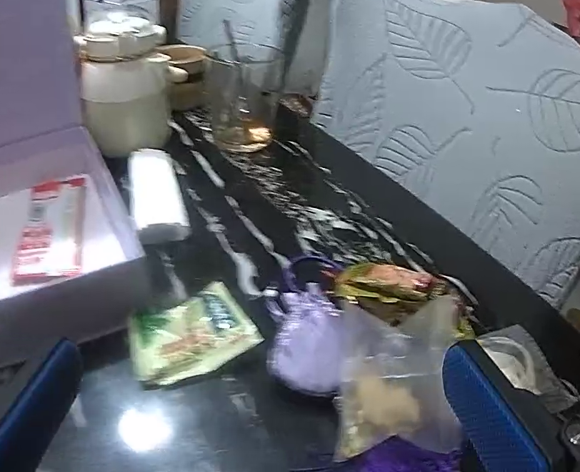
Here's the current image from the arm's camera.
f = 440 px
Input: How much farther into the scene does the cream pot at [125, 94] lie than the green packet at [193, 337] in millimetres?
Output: 126
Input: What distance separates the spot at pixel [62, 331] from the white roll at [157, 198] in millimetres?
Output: 154
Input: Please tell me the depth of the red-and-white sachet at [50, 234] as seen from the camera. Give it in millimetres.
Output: 331
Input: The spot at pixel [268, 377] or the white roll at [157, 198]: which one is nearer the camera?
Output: spot at pixel [268, 377]
